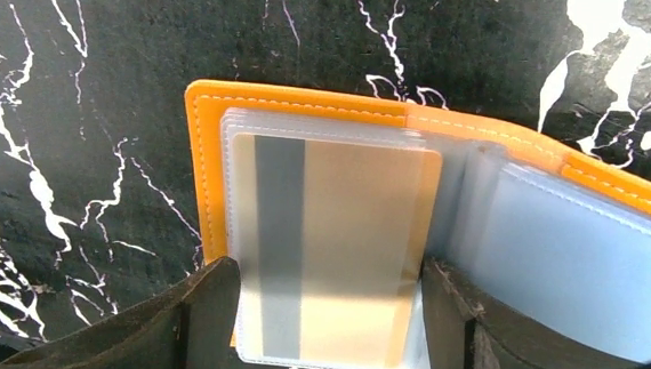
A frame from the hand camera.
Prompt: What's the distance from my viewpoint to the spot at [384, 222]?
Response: 5.1 inches

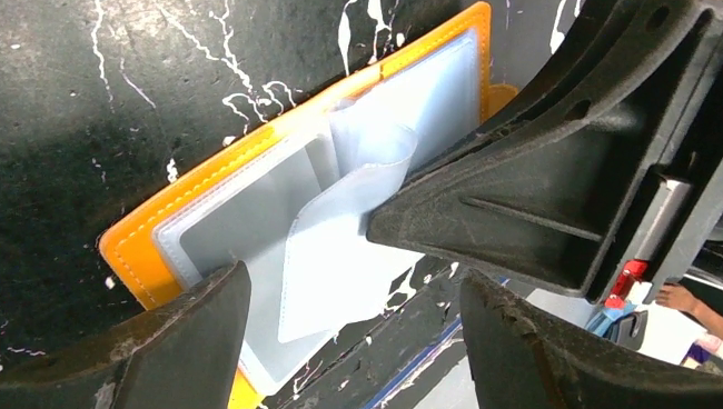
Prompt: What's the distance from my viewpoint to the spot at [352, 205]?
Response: 6.5 inches

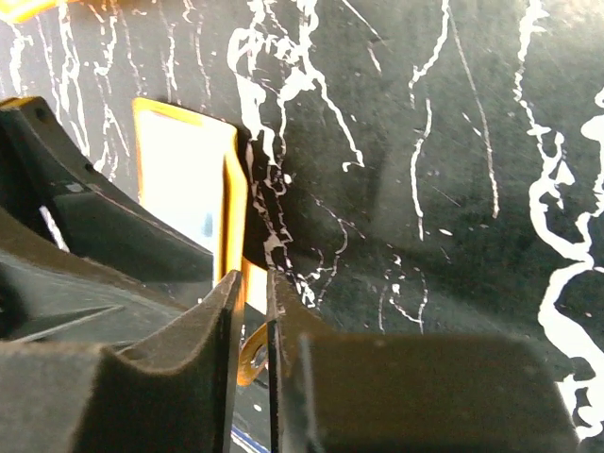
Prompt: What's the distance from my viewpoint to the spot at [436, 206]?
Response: 6.3 inches

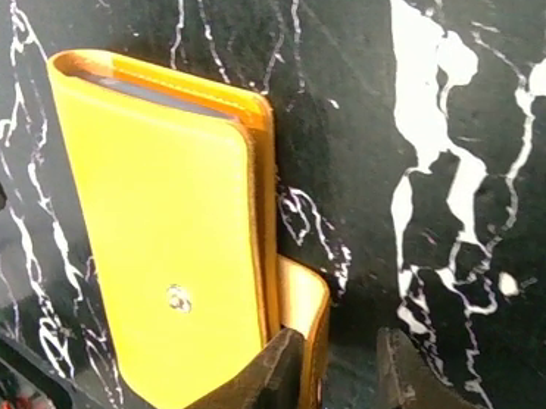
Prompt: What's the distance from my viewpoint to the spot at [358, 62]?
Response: 5.0 inches

